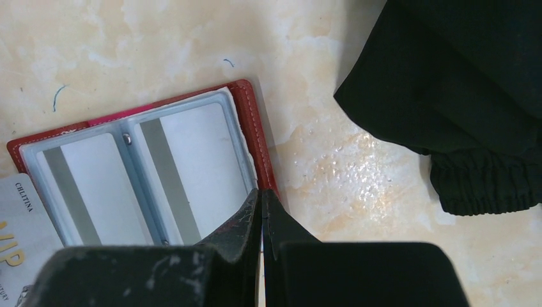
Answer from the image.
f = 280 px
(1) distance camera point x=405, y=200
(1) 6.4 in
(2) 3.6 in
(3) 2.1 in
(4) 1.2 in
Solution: (1) 6.4 in
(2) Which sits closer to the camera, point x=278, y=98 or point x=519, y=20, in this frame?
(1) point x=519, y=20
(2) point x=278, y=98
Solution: (1) point x=519, y=20
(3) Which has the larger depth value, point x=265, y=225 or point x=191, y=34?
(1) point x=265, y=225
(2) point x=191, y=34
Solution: (2) point x=191, y=34
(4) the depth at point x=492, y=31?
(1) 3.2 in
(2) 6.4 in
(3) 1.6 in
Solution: (1) 3.2 in
